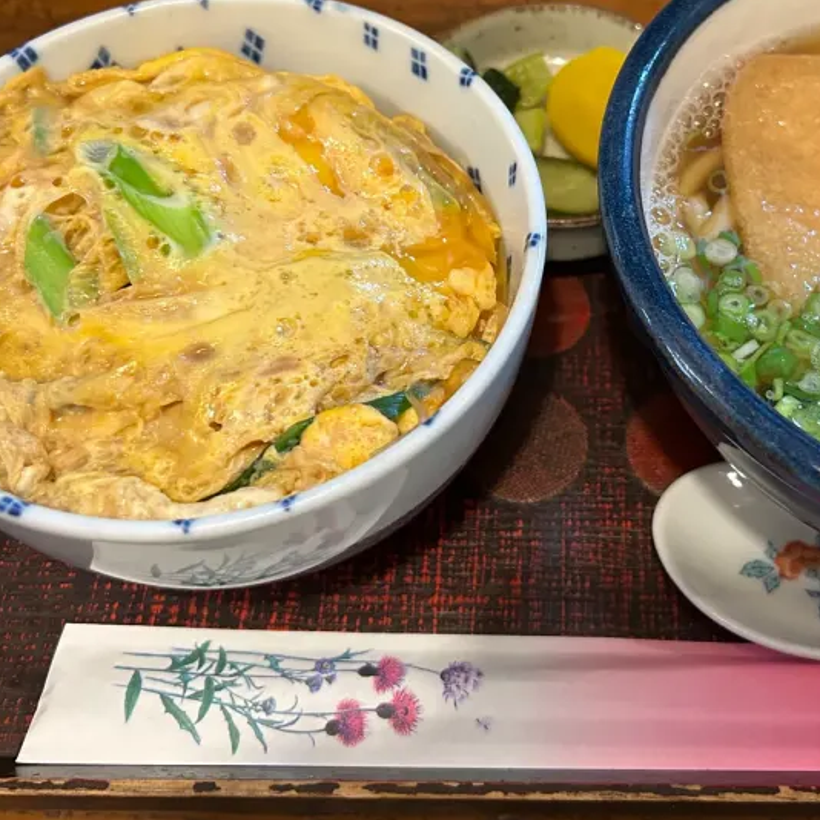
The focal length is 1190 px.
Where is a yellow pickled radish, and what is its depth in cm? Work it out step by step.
Pixel: (582, 102)
Edges: (570, 154), (598, 48)
Size in the image = sqrt((598 - 570)^2 + (154 - 48)^2) = 110 px
True size ≈ 2.9 cm
Distance from the camera = focal length * true size / size in the image = 1190 * 2.9 / 110 = 31.4 cm
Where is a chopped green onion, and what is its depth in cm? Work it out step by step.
Pixel: (152, 197)
Edges: (89, 145), (206, 244)
Size in the image = sqrt((206 - 89)^2 + (244 - 145)^2) = 153 px
True size ≈ 3.1 cm
Distance from the camera = focal length * true size / size in the image = 1190 * 3.1 / 153 = 24.1 cm
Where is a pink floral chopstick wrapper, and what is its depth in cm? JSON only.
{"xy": [462, 710], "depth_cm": 23.1}
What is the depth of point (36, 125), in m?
0.25
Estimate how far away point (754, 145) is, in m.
0.26
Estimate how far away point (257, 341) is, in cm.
22.7
